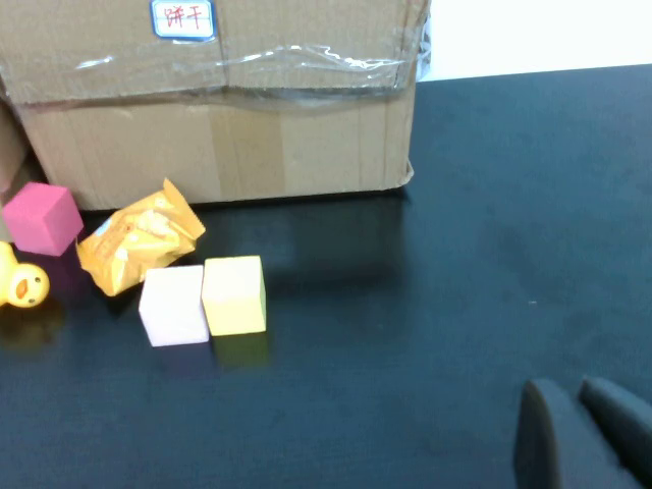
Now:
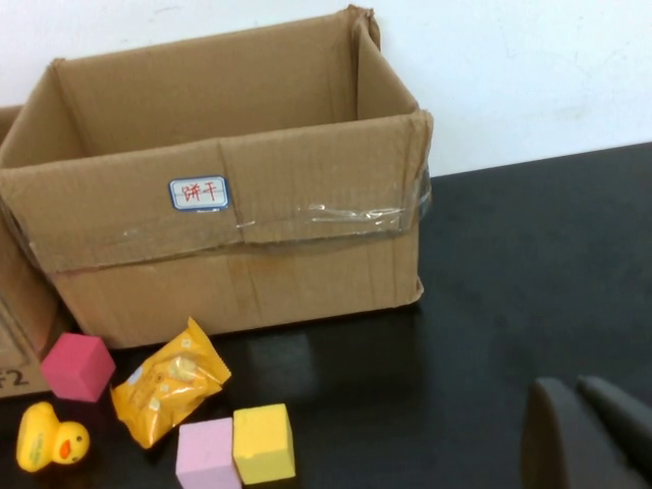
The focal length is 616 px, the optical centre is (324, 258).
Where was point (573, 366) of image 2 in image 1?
[564, 249]
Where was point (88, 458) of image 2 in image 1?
[46, 305]
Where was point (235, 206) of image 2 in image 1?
[221, 38]
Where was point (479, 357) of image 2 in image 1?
[467, 237]
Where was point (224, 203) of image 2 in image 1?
[209, 33]
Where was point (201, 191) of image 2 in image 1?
[185, 15]
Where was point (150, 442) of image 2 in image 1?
[114, 291]
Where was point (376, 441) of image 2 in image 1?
[353, 305]
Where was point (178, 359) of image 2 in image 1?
[150, 212]
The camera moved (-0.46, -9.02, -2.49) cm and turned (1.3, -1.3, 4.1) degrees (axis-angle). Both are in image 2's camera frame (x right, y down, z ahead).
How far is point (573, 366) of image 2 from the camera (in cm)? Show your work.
Match in image 1: (564, 249)
Lens distortion: small
Without the rotation = (564, 249) rotated by (-1.3, 1.3, -4.1) degrees = (579, 245)
Parallax in y = 245 - 366 = -121 px
Pixels from centre = 245 - 258 = -13 px
Depth = (focal length * move down - pixels from centre * move ahead) / parallax = (616 * (-9.02) - (-13) * (-2.49)) / (-121) = (-5556.32 - 32.37) / (-121) = -5588.69 / (-121) = 46.2 cm
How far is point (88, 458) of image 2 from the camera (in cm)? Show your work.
Match in image 1: (46, 305)
Lens distortion: small
Without the rotation = (46, 305) rotated by (-1.3, 1.3, -4.1) degrees = (67, 338)
Parallax in y = 338 - 458 = -120 px
Pixels from centre = 338 - 258 = 80 px
Depth = (focal length * move down - pixels from centre * move ahead) / parallax = (616 * (-9.02) - 80 * (-2.49)) / (-120) = (-5556.32 - (-199.2)) / (-120) = -5357.12 / (-120) = 44.6 cm
